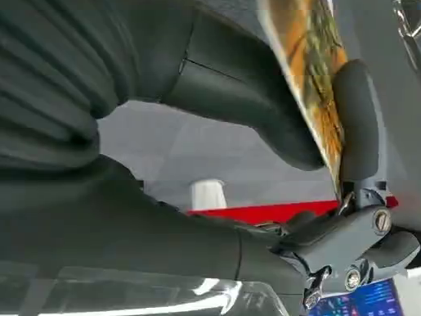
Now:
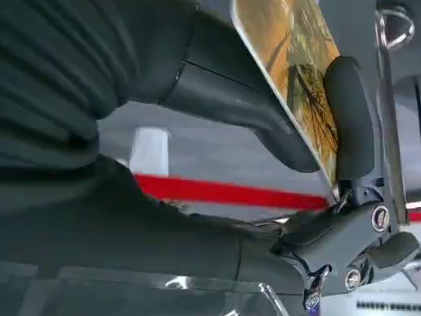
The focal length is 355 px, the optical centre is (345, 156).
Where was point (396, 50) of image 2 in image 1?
[420, 36]
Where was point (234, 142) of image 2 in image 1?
[283, 175]
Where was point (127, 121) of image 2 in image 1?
[182, 178]
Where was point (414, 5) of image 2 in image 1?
out of view
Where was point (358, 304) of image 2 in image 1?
out of view
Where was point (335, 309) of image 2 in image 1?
out of view
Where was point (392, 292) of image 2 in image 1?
out of view
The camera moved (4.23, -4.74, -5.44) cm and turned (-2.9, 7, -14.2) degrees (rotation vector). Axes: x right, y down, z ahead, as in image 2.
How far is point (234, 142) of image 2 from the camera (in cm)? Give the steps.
Same point in image 1: (283, 175)
Lens distortion: small
With the camera's turn undone = (283, 175) rotated by (2.9, -7, 14.2) degrees = (237, 136)
Shift in y = 136 - 142 = -6 px, too small to triangulate
Estimated depth ≈ 296.5 cm
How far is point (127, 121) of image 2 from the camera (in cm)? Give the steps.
Same point in image 1: (182, 178)
Lens distortion: small
With the camera's turn undone = (182, 178) rotated by (2.9, -7, 14.2) degrees = (128, 112)
Shift in y = 112 - 121 = -9 px, too small to triangulate
Estimated depth ≈ 245.1 cm
